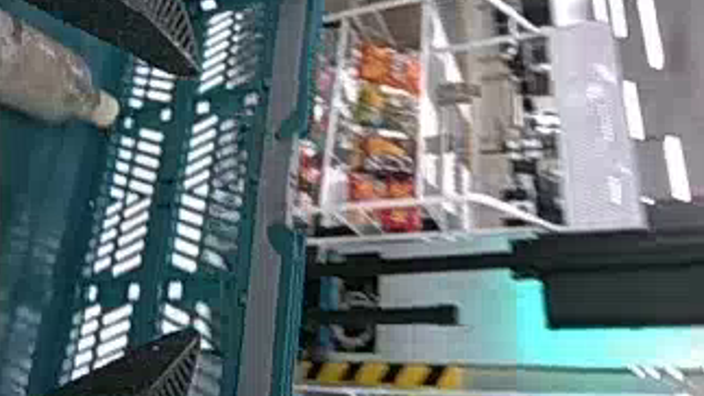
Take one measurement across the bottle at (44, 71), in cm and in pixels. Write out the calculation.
True span ~ 6.5 cm
Edge pixels: (20, 111), (61, 44)
Span in pixels = sqrt((61 - 20)**2 + (111 - 44)**2) = 79 px
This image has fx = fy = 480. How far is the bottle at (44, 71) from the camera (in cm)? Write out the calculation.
Distance = focal length * true span / span in pixels = 480 * 6.5 / 79 = 39.5 cm
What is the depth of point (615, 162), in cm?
130.6
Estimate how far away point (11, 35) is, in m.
0.35
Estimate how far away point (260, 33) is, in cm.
44.4
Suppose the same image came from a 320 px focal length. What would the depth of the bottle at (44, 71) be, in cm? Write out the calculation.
Distance = focal length * true span / span in pixels = 320 * 6.5 / 79 = 26.3 cm
